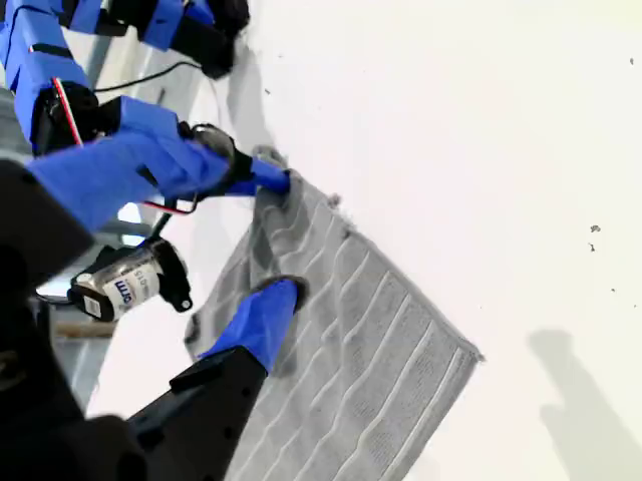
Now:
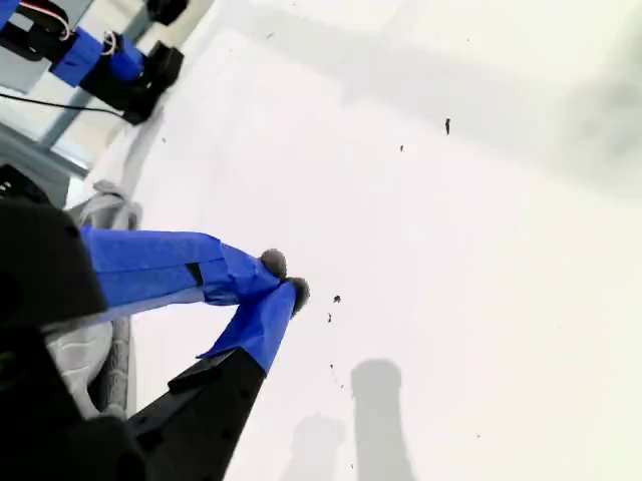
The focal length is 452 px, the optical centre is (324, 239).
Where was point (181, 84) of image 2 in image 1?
[258, 25]
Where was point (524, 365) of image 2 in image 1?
out of view
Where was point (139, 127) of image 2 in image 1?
[226, 80]
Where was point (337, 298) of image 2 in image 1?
[599, 230]
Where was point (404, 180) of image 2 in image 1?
out of view
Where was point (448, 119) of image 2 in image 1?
out of view
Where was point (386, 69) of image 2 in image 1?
out of view
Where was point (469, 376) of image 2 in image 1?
out of view
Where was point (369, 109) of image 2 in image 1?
[559, 22]
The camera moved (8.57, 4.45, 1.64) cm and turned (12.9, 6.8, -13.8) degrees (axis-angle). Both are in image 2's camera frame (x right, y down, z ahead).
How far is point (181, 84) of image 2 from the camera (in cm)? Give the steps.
In image 1: (258, 25)
Lens distortion: small
Corrected for the turn = (258, 25) rotated by (-12.9, -6.8, 13.8) degrees = (248, 121)
Shift in x = 248 - 181 = 67 px
Pixels from centre = 248 - 324 = -76 px
Depth = (focal length * move right - pixels from centre * move ahead) / shift = (452 * 8.57 - (-76) * 1.64) / 67 = (3873.64 - (-124.64)) / 67 = 3998.28 / 67 = 59.7 cm
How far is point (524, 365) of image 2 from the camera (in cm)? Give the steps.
In image 1: out of view, so can't triangulate
Depth by eye ~ 13.1 cm
